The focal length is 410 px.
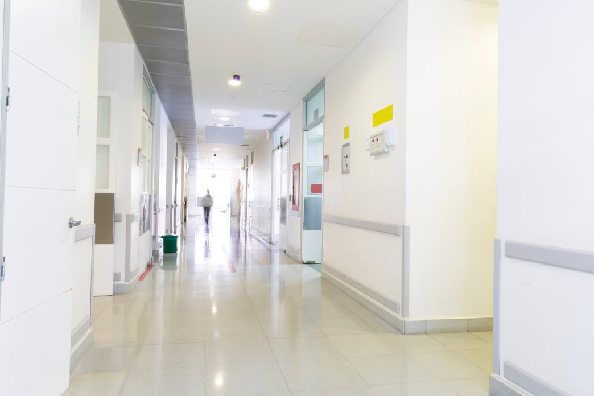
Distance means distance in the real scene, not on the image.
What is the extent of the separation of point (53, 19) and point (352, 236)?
404cm

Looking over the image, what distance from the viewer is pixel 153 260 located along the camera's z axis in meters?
7.75

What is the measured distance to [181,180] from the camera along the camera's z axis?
16009mm

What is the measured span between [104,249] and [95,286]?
1.55ft

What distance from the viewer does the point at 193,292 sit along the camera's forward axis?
5362 mm

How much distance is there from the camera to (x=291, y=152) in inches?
352

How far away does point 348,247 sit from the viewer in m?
5.52

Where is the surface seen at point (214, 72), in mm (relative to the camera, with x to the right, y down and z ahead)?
(-1326, -2009, 6467)

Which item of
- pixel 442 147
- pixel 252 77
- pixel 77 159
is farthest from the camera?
pixel 252 77

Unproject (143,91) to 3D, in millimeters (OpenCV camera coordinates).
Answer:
(-2301, -1587, 6035)

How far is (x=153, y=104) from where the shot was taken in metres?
7.15

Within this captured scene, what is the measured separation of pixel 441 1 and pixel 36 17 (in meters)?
3.53

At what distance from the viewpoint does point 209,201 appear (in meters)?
18.9

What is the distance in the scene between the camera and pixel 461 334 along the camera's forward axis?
397cm

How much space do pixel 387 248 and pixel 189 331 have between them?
85.4 inches

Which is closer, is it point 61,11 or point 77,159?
point 61,11

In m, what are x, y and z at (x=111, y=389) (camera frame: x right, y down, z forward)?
(-1.22, 1.25, 2.66)

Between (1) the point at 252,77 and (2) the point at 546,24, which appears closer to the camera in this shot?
(2) the point at 546,24

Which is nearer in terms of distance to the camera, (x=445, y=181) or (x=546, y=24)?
(x=546, y=24)

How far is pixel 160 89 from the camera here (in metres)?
7.26

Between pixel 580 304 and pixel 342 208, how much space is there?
12.8ft

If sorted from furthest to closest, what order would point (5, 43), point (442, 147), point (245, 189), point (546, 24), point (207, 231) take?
1. point (245, 189)
2. point (207, 231)
3. point (442, 147)
4. point (546, 24)
5. point (5, 43)

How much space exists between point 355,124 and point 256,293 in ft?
8.49
